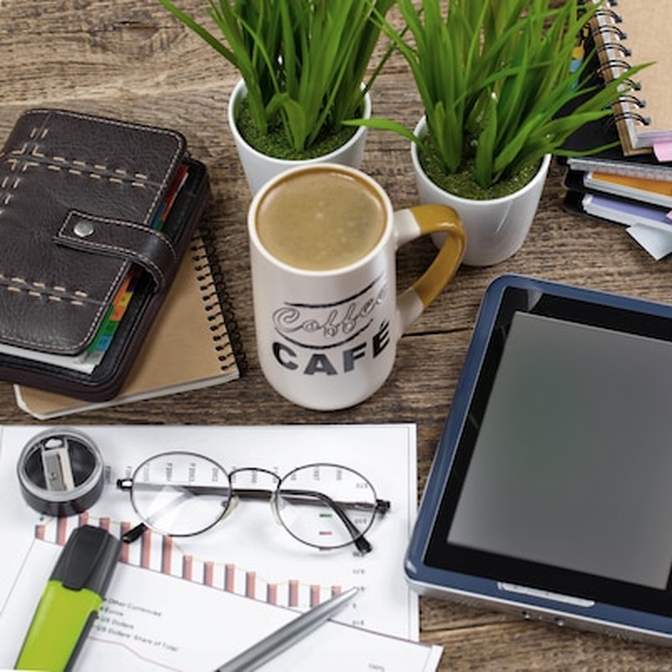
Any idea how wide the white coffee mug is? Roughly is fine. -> Approx. 95mm.
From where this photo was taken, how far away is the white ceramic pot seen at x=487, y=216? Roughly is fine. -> Approx. 1213mm.
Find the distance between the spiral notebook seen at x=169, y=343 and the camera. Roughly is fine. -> Approx. 1217mm.
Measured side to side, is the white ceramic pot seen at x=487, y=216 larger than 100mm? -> No.
